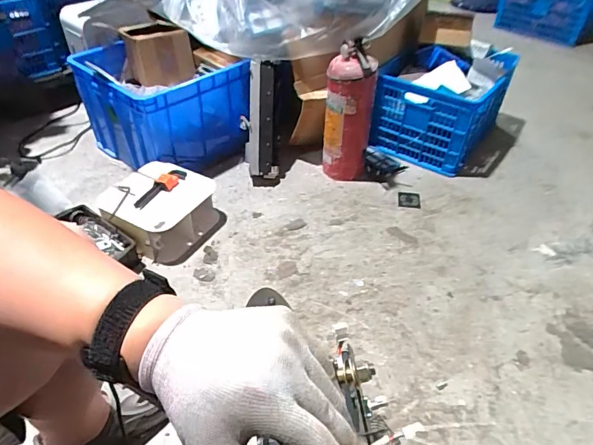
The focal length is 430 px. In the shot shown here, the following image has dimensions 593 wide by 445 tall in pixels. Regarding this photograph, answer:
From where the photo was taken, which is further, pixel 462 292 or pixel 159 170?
pixel 159 170

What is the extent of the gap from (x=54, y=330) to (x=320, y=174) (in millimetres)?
1180

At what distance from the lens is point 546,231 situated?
1.195 meters

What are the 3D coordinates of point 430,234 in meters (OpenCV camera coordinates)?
(0.372, 0.034, 1.192)

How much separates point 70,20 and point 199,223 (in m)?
0.864

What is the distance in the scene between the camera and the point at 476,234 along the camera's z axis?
118.0 centimetres

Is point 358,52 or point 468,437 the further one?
point 358,52

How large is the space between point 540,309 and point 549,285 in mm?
104

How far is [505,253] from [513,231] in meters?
0.092

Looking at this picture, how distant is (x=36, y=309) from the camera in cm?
28.8

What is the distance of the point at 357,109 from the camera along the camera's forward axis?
1.209 metres

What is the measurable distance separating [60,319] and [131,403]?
0.512m

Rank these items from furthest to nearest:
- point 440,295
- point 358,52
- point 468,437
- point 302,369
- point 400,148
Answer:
point 400,148
point 358,52
point 440,295
point 468,437
point 302,369

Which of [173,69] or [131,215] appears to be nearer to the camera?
[131,215]

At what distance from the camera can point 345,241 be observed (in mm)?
1167

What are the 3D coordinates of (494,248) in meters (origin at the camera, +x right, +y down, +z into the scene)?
(0.524, 0.069, 1.135)

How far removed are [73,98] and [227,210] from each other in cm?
83.9

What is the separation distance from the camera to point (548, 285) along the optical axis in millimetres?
1064

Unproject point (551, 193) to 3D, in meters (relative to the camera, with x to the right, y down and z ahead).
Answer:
(0.778, -0.089, 1.310)

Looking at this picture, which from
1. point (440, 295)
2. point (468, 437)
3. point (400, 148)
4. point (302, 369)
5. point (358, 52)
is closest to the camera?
point (302, 369)

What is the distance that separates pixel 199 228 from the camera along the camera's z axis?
1.180 m

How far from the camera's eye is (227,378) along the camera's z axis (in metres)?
0.239

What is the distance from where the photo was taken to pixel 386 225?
3.998 ft
